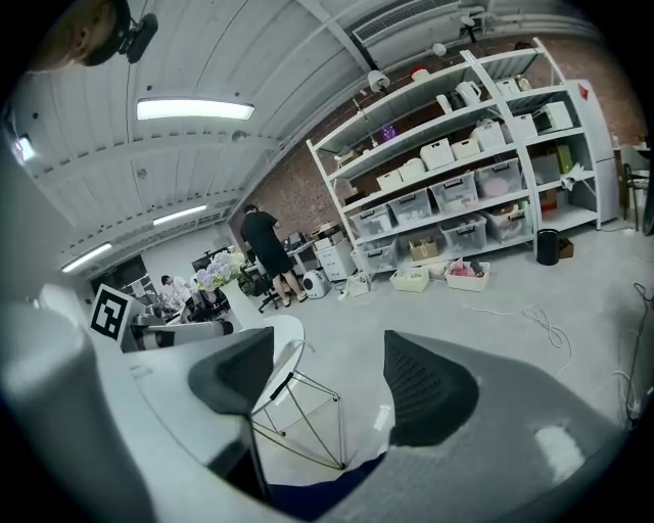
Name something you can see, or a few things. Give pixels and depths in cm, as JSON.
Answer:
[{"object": "table", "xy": [282, 337], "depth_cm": 45.3}]

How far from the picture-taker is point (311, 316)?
1.80 metres

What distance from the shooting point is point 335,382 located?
83.8cm

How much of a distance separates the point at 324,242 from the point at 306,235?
0.86 metres

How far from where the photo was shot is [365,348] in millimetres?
1016

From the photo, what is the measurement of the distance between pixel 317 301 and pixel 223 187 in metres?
3.52

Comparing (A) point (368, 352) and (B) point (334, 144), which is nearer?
(A) point (368, 352)

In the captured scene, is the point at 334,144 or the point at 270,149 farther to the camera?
the point at 270,149

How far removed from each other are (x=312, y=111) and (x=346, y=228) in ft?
7.01

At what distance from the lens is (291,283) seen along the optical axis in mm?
2219

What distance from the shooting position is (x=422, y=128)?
0.99 meters

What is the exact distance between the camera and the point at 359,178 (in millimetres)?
2022

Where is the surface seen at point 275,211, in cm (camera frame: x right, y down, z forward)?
(-113.6, -93.2, 334.2)

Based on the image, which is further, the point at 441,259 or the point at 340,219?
the point at 340,219

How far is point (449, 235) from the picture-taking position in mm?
1228

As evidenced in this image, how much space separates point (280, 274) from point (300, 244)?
84.6 centimetres

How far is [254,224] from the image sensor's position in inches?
73.40

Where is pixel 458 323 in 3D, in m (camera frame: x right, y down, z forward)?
(0.889, 0.472, 0.798)
